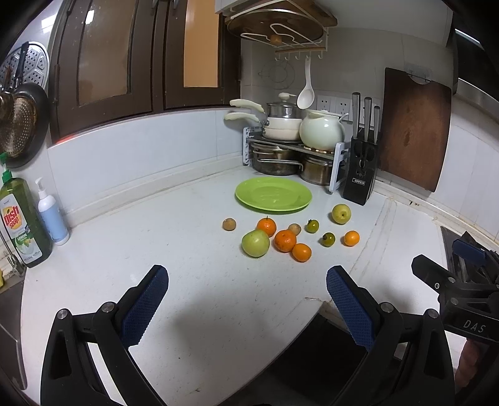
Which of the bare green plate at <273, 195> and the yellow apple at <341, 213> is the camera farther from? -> the bare green plate
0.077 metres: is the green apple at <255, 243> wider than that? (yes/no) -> no
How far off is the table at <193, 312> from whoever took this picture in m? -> 0.24 metres
